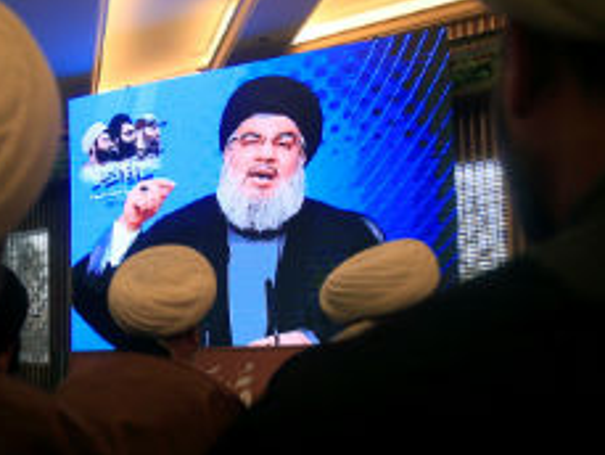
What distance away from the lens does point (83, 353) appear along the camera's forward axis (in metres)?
6.62

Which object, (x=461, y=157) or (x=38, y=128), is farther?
(x=461, y=157)

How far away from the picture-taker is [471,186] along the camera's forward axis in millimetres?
6458

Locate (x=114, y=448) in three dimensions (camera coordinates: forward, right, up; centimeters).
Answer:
(210, -47, -55)

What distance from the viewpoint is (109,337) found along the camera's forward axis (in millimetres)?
6693

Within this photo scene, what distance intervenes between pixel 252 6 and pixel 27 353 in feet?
22.2

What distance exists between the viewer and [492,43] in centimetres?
620

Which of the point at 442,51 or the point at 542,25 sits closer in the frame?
the point at 542,25

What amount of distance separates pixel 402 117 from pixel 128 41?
322 centimetres

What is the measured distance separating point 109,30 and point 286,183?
8.47 feet

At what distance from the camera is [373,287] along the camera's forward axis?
12.5 ft

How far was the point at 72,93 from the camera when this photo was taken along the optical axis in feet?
28.2

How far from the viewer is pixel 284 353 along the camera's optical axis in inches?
218

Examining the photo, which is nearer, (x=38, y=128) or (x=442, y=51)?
(x=38, y=128)

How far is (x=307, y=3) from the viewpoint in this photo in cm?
633

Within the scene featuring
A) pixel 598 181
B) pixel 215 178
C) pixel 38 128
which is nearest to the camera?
pixel 598 181

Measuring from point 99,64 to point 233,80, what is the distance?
1869mm

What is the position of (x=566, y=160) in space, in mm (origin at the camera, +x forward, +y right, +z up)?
(660, 217, 56)

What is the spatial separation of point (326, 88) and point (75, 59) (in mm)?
2954

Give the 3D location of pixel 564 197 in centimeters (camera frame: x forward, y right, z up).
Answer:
(67, 22, 3)

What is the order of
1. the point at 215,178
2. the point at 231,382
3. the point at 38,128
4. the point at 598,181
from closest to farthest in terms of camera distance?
the point at 598,181, the point at 38,128, the point at 231,382, the point at 215,178

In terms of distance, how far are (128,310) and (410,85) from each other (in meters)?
3.52

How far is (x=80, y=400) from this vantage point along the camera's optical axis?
220cm
